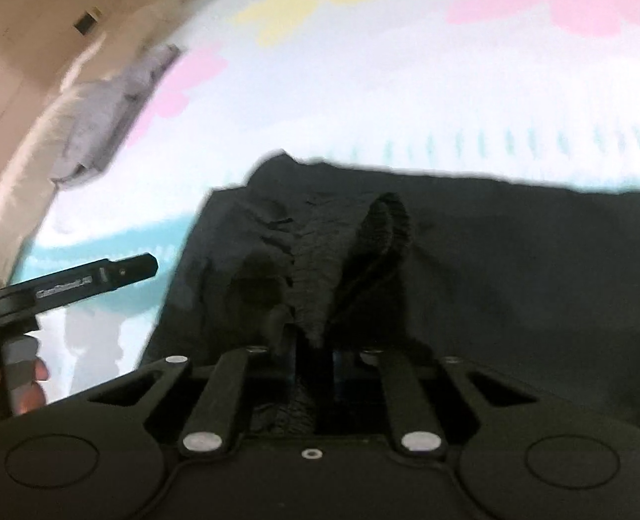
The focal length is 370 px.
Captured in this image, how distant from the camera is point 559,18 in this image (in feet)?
0.93

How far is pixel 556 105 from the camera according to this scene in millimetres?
247

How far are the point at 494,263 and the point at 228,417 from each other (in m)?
0.20

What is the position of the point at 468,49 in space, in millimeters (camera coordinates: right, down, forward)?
(152, -211, 316)

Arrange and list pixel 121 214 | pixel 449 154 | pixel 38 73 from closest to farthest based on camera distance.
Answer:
pixel 449 154, pixel 121 214, pixel 38 73

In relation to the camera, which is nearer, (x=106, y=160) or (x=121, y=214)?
(x=121, y=214)

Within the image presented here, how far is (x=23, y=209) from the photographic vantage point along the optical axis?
58.2 centimetres

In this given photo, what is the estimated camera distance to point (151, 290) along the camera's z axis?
14.10 inches

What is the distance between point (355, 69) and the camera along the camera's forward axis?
37.4 cm

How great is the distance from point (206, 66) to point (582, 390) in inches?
26.04

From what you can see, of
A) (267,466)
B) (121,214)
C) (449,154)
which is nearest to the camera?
(267,466)

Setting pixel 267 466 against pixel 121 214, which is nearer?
pixel 267 466

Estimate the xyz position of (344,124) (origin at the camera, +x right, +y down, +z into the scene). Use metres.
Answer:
(0.023, -0.128, 0.340)

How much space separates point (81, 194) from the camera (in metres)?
0.58

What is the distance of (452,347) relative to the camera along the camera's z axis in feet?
0.64

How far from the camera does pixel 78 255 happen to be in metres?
0.48

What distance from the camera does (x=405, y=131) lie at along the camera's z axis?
303mm

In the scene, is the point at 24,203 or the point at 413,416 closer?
the point at 413,416

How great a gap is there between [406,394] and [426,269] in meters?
0.16

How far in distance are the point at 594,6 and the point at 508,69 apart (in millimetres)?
184

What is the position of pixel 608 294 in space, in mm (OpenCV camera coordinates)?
(170, 23, 173)

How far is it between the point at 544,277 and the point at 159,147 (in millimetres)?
509

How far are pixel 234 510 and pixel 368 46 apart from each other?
45.1 centimetres
